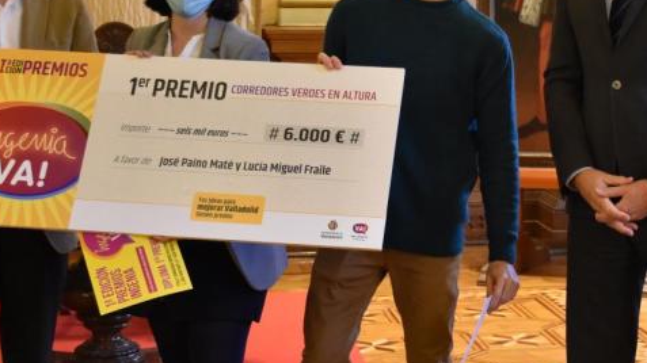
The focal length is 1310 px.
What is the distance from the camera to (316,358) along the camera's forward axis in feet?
10.2

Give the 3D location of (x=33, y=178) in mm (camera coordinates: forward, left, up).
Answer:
(2942, 629, 6)

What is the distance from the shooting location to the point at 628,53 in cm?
277

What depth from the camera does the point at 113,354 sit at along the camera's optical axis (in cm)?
439

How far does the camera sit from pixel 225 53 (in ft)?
9.78

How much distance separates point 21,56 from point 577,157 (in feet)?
4.12

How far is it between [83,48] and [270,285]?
743mm

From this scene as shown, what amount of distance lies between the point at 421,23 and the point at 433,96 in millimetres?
164

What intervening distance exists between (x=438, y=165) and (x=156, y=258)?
0.66 metres

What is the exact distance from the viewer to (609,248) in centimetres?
289

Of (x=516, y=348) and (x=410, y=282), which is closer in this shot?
(x=410, y=282)

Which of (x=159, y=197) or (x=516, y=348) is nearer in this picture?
(x=159, y=197)

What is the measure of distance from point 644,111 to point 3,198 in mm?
1401

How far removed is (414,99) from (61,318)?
306 centimetres

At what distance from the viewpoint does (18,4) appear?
314 cm

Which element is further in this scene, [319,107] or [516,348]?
[516,348]

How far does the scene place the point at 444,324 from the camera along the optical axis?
3.02m

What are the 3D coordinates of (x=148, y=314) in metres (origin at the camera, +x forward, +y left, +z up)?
(3.01, 0.39, -0.30)

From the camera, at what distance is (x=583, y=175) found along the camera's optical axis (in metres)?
2.83

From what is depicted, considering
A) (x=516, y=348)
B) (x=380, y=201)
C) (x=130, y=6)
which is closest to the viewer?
(x=380, y=201)

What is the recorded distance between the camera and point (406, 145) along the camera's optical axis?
2.96 m

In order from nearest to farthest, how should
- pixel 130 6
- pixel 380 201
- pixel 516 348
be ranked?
pixel 380 201 → pixel 516 348 → pixel 130 6

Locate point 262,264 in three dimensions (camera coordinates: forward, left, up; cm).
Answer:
(292, 13, -18)
